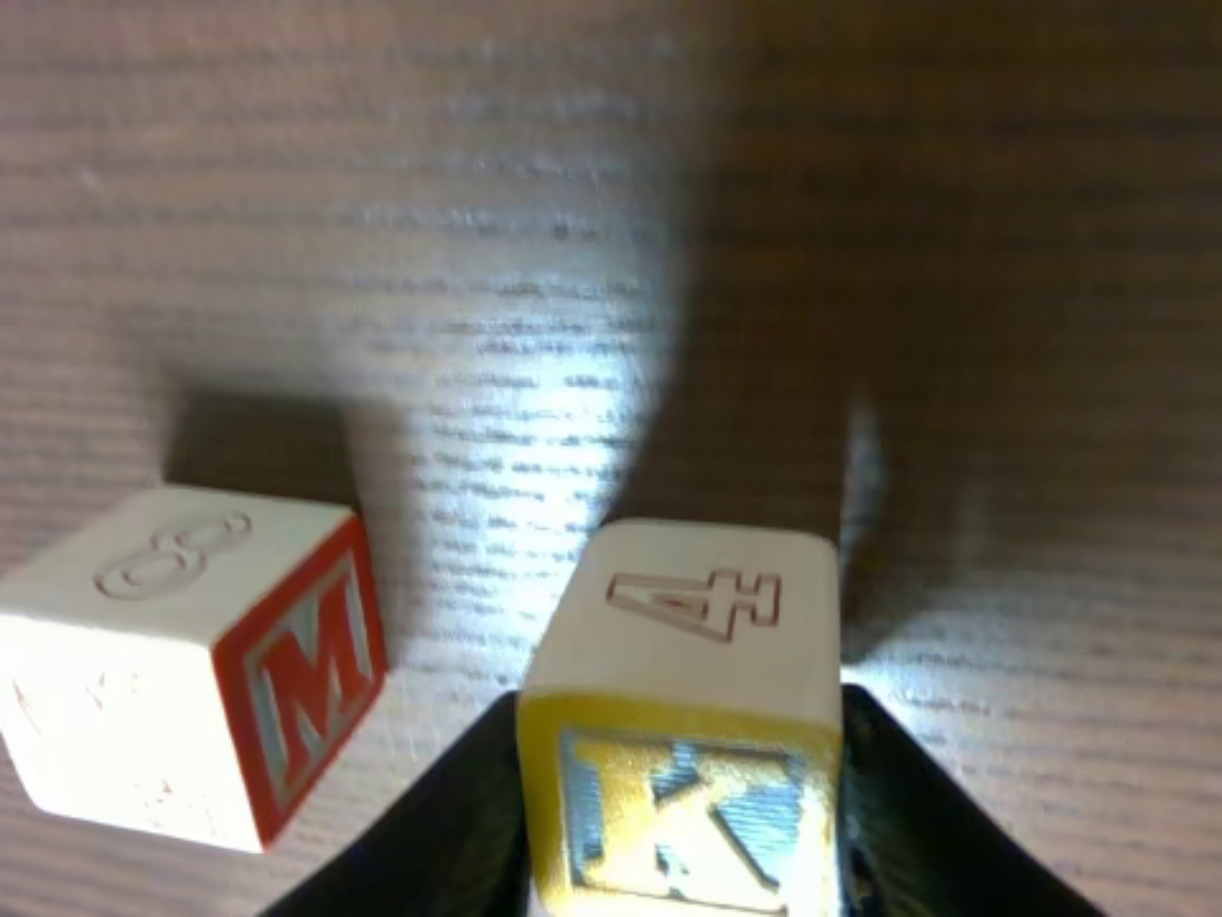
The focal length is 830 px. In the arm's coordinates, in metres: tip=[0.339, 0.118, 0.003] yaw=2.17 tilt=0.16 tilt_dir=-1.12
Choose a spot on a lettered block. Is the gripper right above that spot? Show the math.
Lettered block: at (176, 640)
Spot straight below the gripper: (667, 758)
Offset right in the picture: about -0.048 m
Offset up in the picture: about 0.021 m
Picture right, in the arm's axes = (cos(yaw), sin(yaw)) = (cos(2.17), sin(2.17)) = (-0.564, 0.826)
Picture up, in the arm's axes = (-sin(yaw), cos(yaw)) = (-0.826, -0.564)
Move = offset right * picture right + offset up * picture up = -0.048 * (-0.564, 0.826) + 0.021 * (-0.826, -0.564) = (0.010, -0.051) m
Target = tip + move = (0.339, 0.118) + (0.010, -0.051) = (0.349, 0.067) m
Distance to move = sqrt(0.010^2 + (-0.051)^2) = 0.052 m
Lined up (within 0.02 m)? 0.052 >= 0.02, so no
